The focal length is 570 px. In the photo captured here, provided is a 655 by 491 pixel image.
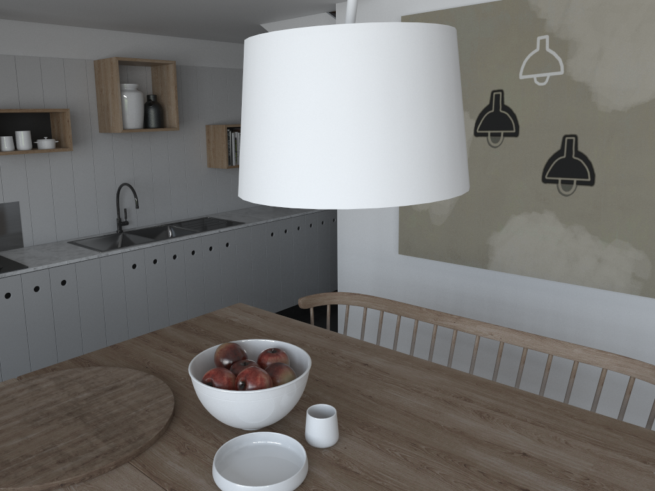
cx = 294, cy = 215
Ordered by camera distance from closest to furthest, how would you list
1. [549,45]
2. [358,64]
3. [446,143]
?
[358,64]
[446,143]
[549,45]

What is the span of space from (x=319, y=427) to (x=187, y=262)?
8.71ft

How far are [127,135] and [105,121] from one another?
0.26m

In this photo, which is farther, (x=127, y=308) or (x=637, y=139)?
(x=127, y=308)

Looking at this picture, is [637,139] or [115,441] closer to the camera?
[115,441]

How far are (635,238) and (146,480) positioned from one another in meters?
2.01

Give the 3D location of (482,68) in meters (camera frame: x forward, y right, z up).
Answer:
(2.57, 0.85, 0.67)

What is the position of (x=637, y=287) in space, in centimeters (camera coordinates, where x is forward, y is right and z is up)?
(226, 137, -29)

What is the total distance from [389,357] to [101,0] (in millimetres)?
2319

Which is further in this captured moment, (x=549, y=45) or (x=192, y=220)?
(x=192, y=220)

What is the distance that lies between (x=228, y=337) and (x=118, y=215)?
88.5 inches

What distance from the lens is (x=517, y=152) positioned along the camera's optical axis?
2.51 metres

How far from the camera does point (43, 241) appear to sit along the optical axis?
3.70 meters

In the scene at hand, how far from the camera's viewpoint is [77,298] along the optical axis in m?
3.31

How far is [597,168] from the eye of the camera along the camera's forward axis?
230 centimetres

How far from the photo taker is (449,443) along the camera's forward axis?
1364 millimetres

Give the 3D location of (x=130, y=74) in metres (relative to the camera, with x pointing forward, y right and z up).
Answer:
(4.03, -1.17, 1.01)

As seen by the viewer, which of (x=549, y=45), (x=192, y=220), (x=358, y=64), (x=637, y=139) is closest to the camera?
(x=358, y=64)

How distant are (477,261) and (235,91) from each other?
9.06 ft

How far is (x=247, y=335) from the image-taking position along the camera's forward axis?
207 centimetres

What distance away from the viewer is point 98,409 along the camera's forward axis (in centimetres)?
152

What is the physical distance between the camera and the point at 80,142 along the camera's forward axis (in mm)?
3814

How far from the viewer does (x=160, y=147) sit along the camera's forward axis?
14.0 ft
